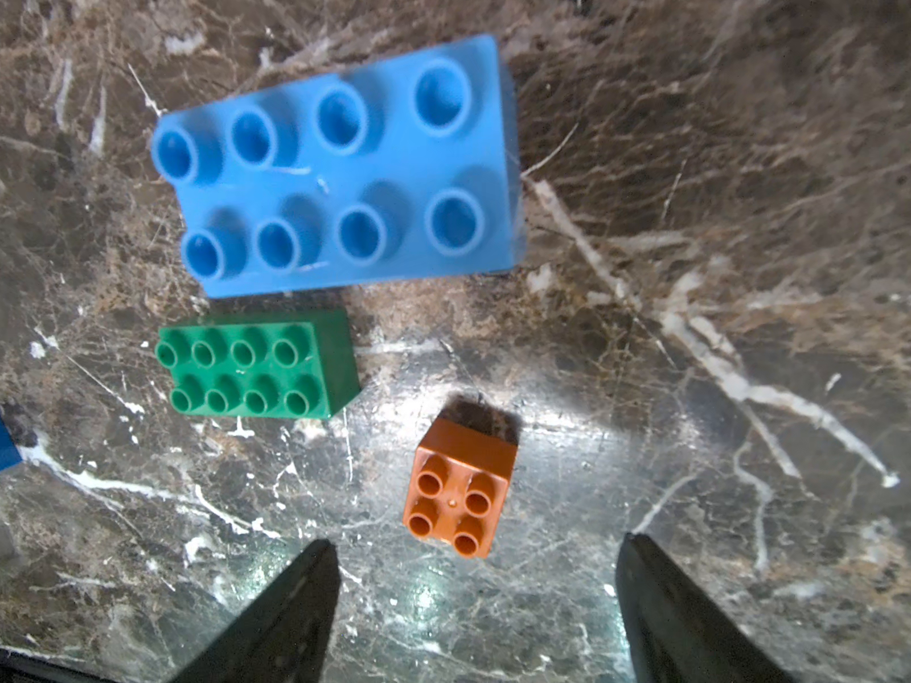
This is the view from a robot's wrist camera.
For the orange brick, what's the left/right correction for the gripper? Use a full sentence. The side-to-side move that centers the gripper on the orange brick is 0.007 m to the left.
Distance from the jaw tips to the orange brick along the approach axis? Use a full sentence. The approach depth from the fingertips to the orange brick is about 0.029 m.
